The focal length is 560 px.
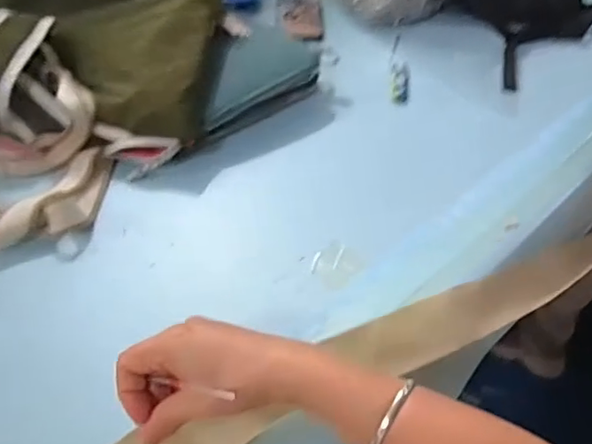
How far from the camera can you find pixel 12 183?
2.301ft

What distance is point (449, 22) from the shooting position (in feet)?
3.25

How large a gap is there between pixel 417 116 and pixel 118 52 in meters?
0.40

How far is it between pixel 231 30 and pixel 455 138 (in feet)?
1.09

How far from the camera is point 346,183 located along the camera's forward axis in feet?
2.31

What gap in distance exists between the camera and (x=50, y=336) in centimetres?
54.8

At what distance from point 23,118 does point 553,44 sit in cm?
80.2

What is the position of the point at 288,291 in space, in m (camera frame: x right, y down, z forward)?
(-0.004, 0.076, 0.600)

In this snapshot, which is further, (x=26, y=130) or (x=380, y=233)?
(x=26, y=130)

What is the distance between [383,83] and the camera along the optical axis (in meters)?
0.84

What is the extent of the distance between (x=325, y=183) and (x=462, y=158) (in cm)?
18.7

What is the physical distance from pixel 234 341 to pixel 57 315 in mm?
256

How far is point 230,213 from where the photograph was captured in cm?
67.0

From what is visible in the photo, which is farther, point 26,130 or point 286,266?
point 26,130

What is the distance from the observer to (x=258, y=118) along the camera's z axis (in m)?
0.78

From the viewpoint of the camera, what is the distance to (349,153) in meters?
0.73

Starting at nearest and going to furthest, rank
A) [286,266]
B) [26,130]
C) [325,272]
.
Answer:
[325,272]
[286,266]
[26,130]

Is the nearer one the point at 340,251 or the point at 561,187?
the point at 340,251

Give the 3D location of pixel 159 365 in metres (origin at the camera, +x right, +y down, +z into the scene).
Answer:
(-0.087, 0.098, 0.384)

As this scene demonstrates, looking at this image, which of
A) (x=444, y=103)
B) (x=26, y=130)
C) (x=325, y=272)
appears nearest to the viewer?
(x=325, y=272)

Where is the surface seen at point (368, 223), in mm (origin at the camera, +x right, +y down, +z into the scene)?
(91, 3, 661)

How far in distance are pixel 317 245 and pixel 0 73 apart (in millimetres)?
411

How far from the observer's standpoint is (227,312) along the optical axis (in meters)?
0.59
